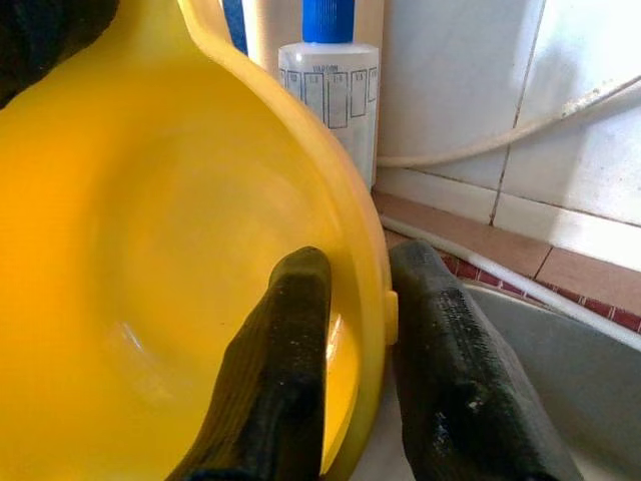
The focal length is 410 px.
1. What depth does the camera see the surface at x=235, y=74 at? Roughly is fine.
8 centimetres
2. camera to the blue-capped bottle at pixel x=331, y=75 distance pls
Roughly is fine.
22 centimetres
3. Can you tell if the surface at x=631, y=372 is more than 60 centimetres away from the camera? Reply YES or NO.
NO
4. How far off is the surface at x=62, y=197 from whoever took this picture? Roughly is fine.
14 centimetres
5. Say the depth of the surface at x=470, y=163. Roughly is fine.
37 centimetres
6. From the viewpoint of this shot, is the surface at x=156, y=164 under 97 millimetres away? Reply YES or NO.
NO
